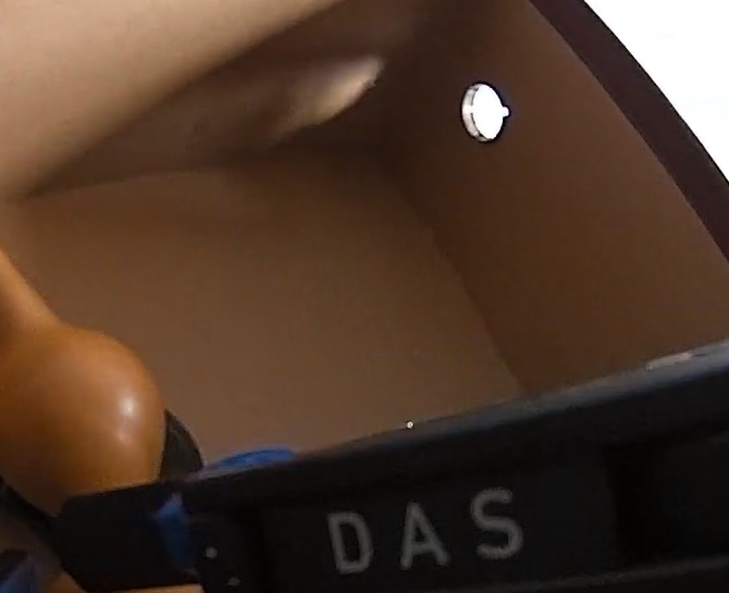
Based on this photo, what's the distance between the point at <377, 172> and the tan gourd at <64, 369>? 17.8cm
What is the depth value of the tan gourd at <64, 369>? 14.9cm
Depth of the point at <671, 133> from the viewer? 20.8cm
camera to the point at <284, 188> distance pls 28.2cm
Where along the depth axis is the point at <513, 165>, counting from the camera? 25.8cm
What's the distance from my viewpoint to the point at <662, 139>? 21.0cm
